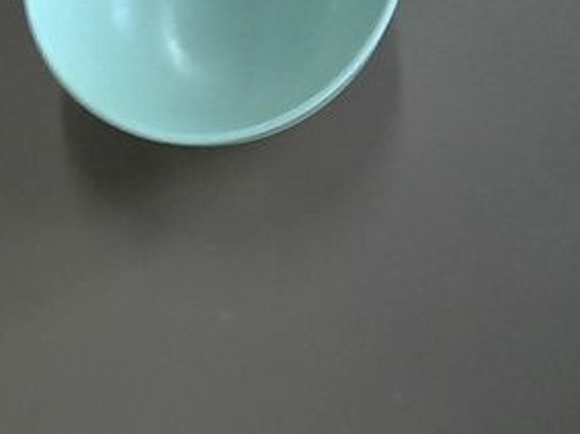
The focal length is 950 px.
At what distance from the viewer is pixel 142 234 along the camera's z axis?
14.87 inches

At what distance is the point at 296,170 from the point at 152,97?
0.204 ft

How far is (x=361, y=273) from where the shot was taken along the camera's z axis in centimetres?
36.2

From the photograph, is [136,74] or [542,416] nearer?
[542,416]

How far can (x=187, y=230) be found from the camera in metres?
0.38

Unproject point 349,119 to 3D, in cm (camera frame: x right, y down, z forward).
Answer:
(2.2, -3.7, 37.2)

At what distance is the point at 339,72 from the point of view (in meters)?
0.33

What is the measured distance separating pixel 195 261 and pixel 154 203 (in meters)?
0.03

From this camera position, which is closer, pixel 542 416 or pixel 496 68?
pixel 542 416

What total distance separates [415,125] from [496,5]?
0.05 metres

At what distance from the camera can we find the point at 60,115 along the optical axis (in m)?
0.39

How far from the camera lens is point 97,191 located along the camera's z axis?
383 mm

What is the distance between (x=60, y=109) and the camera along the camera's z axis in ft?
1.28

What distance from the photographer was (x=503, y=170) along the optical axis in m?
0.36

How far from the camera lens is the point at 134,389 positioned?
0.37 metres

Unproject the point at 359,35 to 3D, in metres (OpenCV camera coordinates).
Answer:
(0.024, -0.064, 0.345)

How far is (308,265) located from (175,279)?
53 millimetres

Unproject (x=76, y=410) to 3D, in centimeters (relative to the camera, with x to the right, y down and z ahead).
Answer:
(-8.5, 7.8, 37.0)

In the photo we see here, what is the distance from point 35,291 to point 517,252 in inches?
7.44

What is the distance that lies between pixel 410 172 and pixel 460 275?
4.3 centimetres

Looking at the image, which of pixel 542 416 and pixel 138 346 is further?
pixel 138 346
